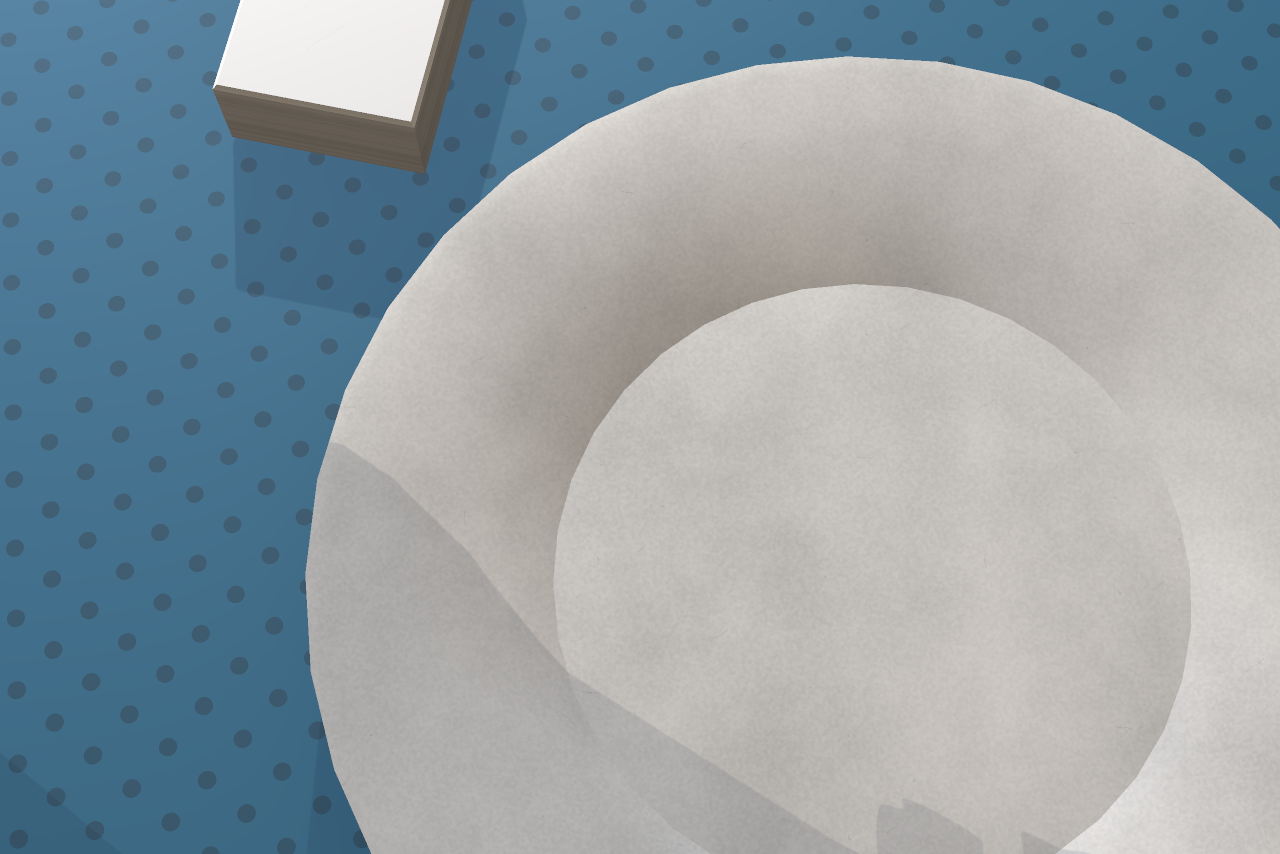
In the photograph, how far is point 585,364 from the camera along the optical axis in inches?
15.73

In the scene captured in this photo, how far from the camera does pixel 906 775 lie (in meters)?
0.377

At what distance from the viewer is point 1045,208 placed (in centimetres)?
40.6

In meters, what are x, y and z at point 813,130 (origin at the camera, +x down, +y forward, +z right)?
(-0.059, 0.410, 0.035)

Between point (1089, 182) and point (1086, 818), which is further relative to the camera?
point (1089, 182)

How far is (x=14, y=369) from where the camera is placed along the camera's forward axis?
40.7 centimetres

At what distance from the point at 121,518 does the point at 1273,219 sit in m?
0.238

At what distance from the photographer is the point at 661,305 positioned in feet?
1.326

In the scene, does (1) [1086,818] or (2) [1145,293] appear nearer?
(1) [1086,818]

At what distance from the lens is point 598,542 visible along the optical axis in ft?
1.283

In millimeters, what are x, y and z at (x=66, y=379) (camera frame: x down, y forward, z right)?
(-9, 407, -114)

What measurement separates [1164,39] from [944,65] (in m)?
0.053

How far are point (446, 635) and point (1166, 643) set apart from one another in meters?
0.135

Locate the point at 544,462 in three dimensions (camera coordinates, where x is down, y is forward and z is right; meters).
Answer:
(0.007, 0.394, -0.018)

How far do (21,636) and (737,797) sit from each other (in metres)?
0.139

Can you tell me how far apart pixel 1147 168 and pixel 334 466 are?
170 millimetres

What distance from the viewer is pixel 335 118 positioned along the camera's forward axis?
40.5 cm

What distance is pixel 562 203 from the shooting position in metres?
0.404

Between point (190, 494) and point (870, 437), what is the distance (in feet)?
0.436

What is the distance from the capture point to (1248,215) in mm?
402
